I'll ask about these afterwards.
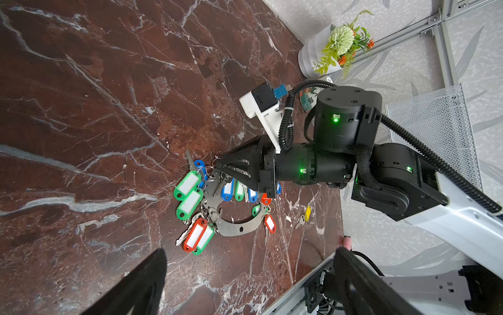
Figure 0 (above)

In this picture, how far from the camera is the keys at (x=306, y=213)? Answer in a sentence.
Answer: From the look of it, the keys at (x=306, y=213) are 52.9 centimetres from the camera.
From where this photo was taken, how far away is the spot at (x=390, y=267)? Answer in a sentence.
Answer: The distance from the camera to the spot at (x=390, y=267) is 67.6 centimetres.
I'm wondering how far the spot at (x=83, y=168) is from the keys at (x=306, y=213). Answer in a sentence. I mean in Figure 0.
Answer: The spot at (x=83, y=168) lies at a distance from the keys at (x=306, y=213) of about 50.7 centimetres.
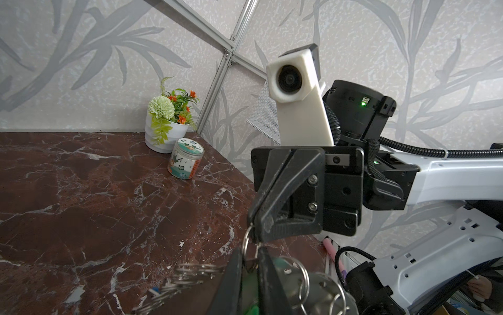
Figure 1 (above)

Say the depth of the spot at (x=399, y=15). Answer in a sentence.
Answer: From where the picture was taken, the spot at (x=399, y=15) is about 53.8 centimetres away.
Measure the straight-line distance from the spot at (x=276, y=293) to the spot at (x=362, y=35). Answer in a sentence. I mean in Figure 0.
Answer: The vector from the spot at (x=276, y=293) to the spot at (x=362, y=35) has a length of 69.2 centimetres.
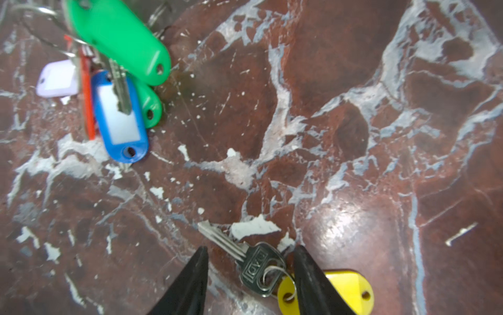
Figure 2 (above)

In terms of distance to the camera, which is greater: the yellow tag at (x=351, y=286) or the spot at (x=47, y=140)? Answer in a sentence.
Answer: Depth comparison of the yellow tag at (x=351, y=286) and the spot at (x=47, y=140): the farther is the spot at (x=47, y=140).
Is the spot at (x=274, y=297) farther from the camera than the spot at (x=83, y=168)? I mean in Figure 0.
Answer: yes
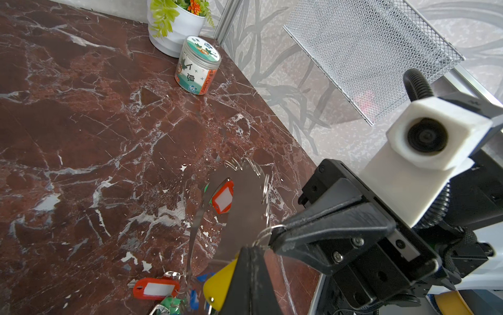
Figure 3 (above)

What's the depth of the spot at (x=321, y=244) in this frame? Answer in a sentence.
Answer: The estimated depth of the spot at (x=321, y=244) from the camera is 14.4 centimetres.
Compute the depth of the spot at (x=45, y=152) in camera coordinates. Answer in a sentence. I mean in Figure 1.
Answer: The depth at the spot at (x=45, y=152) is 37.1 centimetres.
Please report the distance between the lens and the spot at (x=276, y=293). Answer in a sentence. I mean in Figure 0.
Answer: Measured from the camera, the spot at (x=276, y=293) is 39.4 centimetres away.
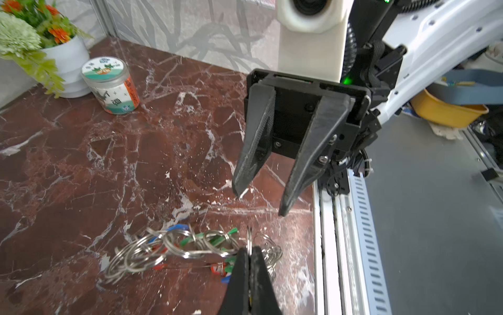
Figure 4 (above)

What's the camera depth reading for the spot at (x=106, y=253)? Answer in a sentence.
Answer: The range from the camera to the spot at (x=106, y=253) is 27.8 centimetres.
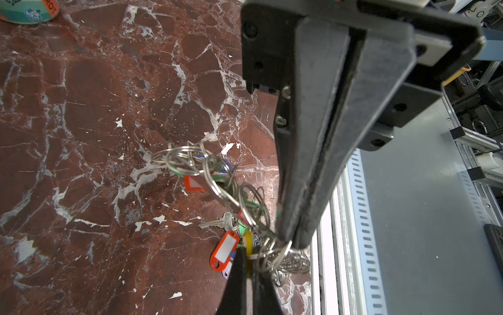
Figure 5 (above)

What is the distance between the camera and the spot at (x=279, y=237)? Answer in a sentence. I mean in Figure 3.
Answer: Seen from the camera, the spot at (x=279, y=237) lies at a depth of 10.8 centimetres.
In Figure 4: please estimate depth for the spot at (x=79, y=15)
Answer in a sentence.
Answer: In camera coordinates, the spot at (x=79, y=15) has a depth of 53.2 centimetres.
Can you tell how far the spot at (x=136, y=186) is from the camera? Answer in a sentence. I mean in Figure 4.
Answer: The spot at (x=136, y=186) appears at a camera distance of 34.1 centimetres.
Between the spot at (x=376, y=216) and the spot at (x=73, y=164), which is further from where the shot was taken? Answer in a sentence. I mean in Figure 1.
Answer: Comparing the spot at (x=376, y=216) and the spot at (x=73, y=164), the more distant object is the spot at (x=376, y=216).
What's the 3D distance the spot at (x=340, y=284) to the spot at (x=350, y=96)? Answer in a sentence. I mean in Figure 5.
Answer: The actual distance between the spot at (x=340, y=284) and the spot at (x=350, y=96) is close to 30.2 centimetres.
